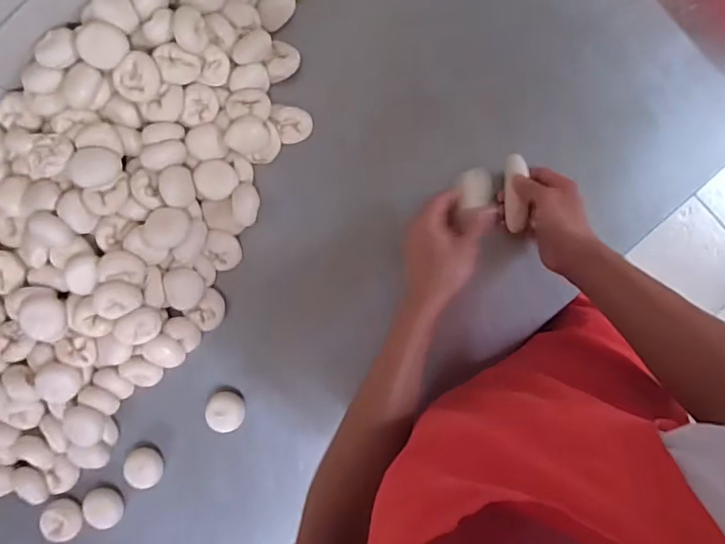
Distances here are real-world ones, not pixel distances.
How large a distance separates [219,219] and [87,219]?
14.0 centimetres

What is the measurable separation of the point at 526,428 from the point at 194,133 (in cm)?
48.6

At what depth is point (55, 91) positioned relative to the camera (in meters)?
0.585

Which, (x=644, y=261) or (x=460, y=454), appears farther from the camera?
(x=644, y=261)

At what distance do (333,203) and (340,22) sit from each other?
0.711 ft

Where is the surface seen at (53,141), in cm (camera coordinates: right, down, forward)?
(-34.8, -14.8, 59.7)

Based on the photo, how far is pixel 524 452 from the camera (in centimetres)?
29.5

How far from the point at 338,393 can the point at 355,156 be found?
296 mm

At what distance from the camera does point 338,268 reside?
2.135 ft

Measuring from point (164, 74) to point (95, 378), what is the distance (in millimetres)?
372

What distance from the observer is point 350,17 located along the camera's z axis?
2.018ft

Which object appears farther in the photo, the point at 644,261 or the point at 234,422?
the point at 644,261

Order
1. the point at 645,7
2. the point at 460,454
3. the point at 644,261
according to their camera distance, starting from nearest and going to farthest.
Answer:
the point at 460,454, the point at 645,7, the point at 644,261

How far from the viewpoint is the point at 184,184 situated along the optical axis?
61.5 centimetres

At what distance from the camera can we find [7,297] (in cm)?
64.0

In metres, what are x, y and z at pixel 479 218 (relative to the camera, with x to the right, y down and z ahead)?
(0.121, -0.055, 0.526)

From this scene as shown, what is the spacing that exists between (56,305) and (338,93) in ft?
1.349

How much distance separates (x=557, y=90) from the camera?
24.36 inches

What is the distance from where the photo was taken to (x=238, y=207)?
2.024 ft

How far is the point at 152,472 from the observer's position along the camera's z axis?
67.0 cm

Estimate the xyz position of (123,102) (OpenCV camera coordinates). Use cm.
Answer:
(-26.7, -19.1, 58.9)

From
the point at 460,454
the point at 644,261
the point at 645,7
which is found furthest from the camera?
the point at 644,261

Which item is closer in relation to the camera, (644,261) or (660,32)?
(660,32)
